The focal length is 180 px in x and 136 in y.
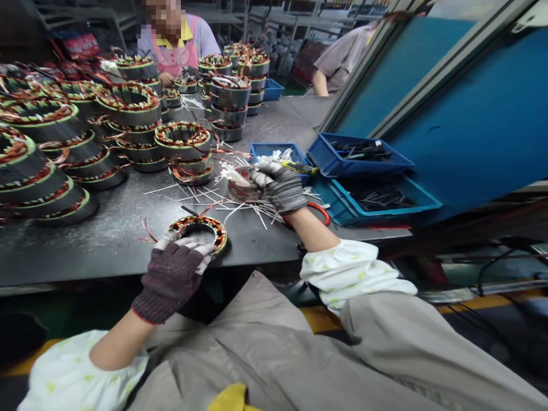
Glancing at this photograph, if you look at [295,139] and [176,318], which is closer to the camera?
[176,318]

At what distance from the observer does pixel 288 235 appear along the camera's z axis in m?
0.433

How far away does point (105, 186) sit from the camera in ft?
1.222

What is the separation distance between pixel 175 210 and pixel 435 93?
654mm

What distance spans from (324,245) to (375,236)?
0.224 meters

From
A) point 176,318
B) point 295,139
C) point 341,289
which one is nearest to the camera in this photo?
point 341,289

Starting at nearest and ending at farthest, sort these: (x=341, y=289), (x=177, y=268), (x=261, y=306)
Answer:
(x=177, y=268)
(x=341, y=289)
(x=261, y=306)

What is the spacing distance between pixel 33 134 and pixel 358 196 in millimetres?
702

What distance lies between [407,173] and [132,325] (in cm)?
67.5

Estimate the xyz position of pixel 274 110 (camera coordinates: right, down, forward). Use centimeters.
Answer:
(-0.8, -59.6, 89.3)

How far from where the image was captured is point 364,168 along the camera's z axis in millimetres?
458

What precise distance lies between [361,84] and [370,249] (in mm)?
652

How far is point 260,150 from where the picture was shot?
1.966 feet

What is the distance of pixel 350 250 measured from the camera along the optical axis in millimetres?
333

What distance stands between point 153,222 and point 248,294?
1.181ft

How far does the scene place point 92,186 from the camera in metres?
0.355

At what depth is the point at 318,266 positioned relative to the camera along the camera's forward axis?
33.1cm

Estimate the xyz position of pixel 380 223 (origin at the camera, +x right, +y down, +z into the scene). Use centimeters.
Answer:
(24.8, 6.1, 53.5)

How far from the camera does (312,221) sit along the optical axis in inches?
13.37

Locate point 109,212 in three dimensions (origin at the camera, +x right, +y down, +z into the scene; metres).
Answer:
(-0.385, 0.024, 0.344)

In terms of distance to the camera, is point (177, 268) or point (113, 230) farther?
point (113, 230)

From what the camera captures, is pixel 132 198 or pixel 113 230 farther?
pixel 132 198

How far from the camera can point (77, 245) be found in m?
0.279
